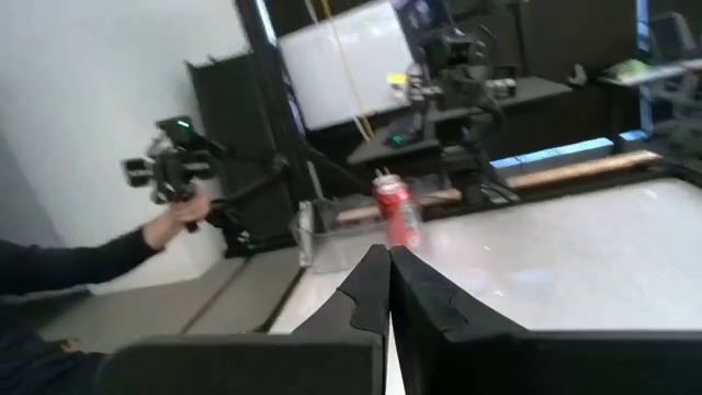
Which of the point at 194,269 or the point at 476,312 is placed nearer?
the point at 476,312

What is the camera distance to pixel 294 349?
0.116ft

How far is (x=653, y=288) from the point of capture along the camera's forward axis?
0.43 meters

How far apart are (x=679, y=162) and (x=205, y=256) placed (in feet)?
10.43

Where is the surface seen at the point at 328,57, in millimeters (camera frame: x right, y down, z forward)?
(-232, -1192, 3012)

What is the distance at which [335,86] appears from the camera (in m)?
3.09

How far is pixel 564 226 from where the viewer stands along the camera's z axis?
622 mm

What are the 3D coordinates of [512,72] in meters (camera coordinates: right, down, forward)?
(0.259, -0.209, 0.589)

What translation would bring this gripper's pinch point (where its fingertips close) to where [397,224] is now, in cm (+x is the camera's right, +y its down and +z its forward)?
(6.4, 2.7, 53.7)

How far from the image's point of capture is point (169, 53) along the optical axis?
2886mm

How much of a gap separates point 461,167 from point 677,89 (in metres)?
3.28

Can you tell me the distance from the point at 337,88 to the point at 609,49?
7.003ft

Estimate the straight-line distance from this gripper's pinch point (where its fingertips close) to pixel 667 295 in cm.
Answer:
48.0

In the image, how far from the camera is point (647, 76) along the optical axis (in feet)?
6.76

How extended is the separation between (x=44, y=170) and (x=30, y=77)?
2.377ft

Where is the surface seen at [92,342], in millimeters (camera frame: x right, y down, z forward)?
(-1814, 988, 2442)

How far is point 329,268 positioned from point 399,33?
104.40 inches

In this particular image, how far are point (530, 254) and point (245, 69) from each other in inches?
109.00

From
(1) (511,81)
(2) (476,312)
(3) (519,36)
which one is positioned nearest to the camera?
(2) (476,312)

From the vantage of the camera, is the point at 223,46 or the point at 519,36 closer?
the point at 519,36

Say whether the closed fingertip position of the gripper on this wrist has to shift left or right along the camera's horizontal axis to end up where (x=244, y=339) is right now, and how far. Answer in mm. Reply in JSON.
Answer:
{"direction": "left", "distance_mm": 22}

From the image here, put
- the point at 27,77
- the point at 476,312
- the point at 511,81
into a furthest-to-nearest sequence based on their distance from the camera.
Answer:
the point at 27,77, the point at 511,81, the point at 476,312

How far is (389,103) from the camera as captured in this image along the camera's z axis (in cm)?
306.5

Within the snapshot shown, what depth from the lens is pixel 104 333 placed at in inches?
99.78

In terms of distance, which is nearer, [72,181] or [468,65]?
[468,65]

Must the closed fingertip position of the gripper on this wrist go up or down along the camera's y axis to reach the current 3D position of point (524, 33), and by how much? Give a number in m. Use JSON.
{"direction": "up", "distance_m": 0.719}

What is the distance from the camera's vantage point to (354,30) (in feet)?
9.54
